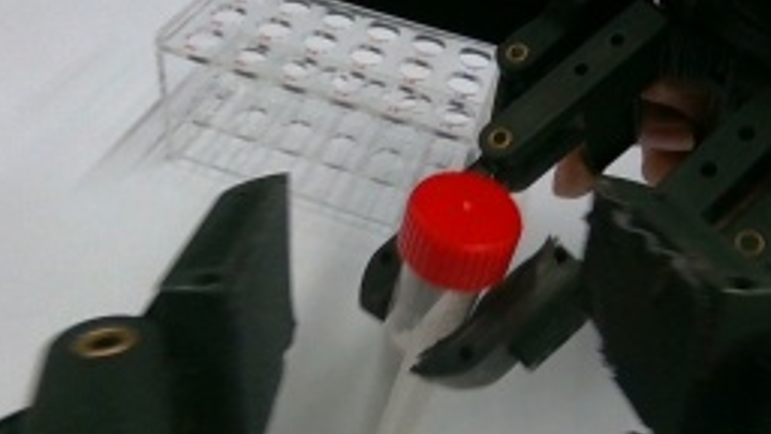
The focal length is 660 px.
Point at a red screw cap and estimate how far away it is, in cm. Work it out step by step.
Position in the image: (462, 224)
Edge pixels: (442, 284), (479, 175)
Size in pixels = √((479 − 442)² + (284 − 175)²) = 115 px
Real size ≈ 2.2 cm
Depth = focal length × real size ÷ size in pixels = 660 × 2.2 ÷ 115 = 12.6 cm
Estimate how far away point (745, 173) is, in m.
0.126
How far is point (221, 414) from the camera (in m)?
0.080
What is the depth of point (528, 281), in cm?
13.1
